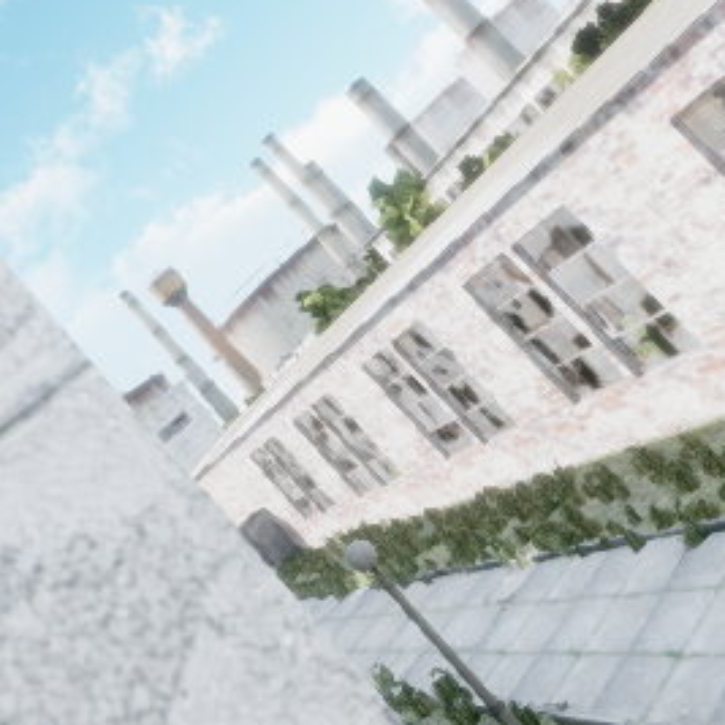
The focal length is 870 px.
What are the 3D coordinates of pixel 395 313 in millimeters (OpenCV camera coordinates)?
(669, -1221, 19670)

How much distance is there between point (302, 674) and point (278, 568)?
35.6 metres

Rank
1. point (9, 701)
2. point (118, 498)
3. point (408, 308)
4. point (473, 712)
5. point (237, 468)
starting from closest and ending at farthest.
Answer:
point (9, 701) < point (118, 498) < point (473, 712) < point (408, 308) < point (237, 468)

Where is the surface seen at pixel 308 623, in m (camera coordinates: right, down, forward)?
(-0.06, 0.26, 0.97)

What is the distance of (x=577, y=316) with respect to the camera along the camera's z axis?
51.4 feet

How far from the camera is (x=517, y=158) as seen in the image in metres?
17.5

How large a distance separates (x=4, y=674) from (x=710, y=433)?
1517cm

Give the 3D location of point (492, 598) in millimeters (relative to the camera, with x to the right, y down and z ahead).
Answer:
(2183, 3931, 16175)

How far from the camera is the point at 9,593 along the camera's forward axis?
0.87 metres

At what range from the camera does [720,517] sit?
1240cm

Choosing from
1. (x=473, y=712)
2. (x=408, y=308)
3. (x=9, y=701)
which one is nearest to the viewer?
(x=9, y=701)

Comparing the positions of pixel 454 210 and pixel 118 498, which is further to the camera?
pixel 454 210

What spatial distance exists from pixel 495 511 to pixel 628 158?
9584mm

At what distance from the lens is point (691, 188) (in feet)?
40.2

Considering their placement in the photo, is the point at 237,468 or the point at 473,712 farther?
the point at 237,468

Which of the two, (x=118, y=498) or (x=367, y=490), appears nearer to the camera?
(x=118, y=498)

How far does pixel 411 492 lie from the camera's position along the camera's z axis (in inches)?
997

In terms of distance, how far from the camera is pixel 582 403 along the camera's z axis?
17.3 meters

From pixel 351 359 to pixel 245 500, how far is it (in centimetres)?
1638

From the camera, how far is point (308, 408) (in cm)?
2651

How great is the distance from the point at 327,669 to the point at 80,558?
0.28 meters

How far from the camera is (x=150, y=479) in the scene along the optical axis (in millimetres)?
949

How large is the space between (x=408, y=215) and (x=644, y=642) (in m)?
37.5
